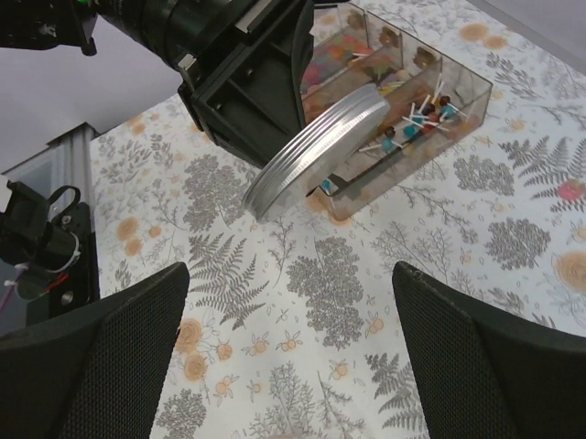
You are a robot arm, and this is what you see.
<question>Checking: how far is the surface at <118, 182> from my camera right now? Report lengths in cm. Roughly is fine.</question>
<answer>61 centimeters</answer>
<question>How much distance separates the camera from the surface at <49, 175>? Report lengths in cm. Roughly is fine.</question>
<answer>69 centimeters</answer>
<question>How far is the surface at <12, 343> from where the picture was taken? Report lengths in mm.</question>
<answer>66 millimeters</answer>
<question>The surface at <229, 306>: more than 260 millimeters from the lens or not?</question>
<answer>yes</answer>
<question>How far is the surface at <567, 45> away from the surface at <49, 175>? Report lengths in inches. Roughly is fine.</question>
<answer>34 inches</answer>
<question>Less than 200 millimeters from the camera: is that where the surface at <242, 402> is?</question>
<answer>no</answer>
